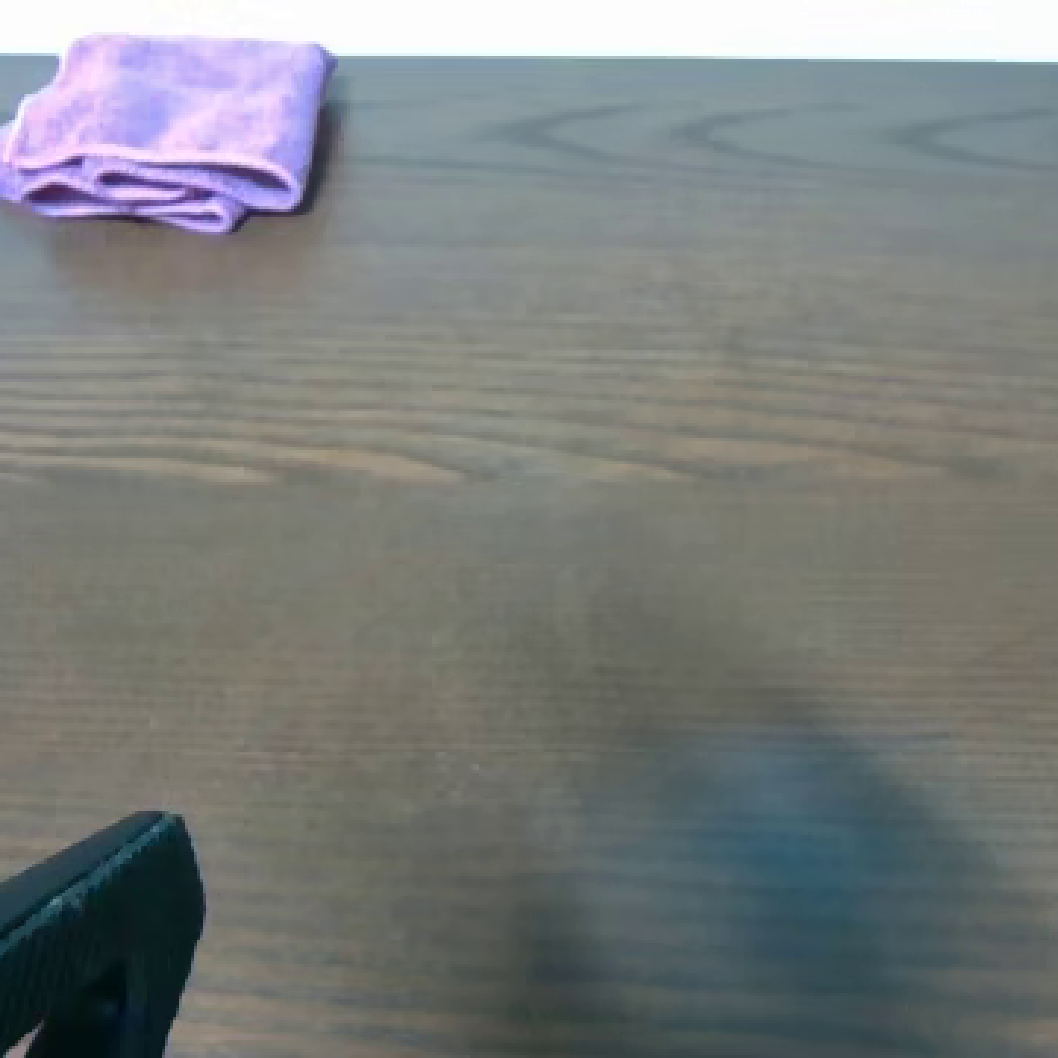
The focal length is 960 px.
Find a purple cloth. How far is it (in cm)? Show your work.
Location: (160, 136)
Opposite edges: (8, 125), (313, 140)
Span in pixels = sqrt((313 - 8)^2 + (140 - 125)^2) = 305 px
True span: about 12.8 cm
Depth = focal length * true span / span in pixels = 960 * 12.8 / 305 = 40.3 cm
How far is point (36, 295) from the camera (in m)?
0.378
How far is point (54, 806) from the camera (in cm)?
23.2
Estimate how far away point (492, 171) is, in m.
0.453
